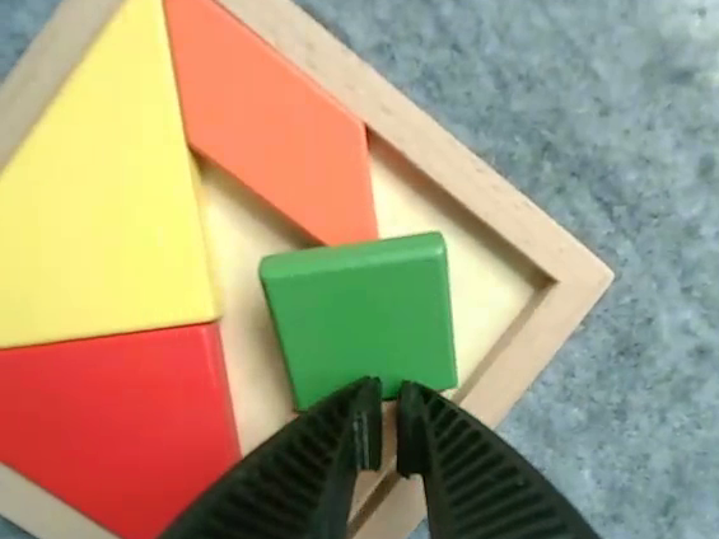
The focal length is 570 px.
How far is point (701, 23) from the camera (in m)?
0.130
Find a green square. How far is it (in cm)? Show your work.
Pixel: (360, 309)
Edge pixels: (277, 333), (449, 310)
Size in the image = √((449 - 277)² + (333 - 310)²) = 174 px
True size ≈ 3.4 cm
Distance from the camera = focal length · true size / size in the image = 570 · 3.4 / 174 = 11.1 cm
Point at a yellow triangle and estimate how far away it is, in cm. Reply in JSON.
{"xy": [103, 239], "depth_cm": 11.5}
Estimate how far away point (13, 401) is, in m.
0.116
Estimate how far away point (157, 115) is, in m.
0.113
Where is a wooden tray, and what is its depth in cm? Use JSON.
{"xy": [524, 280], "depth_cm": 13.1}
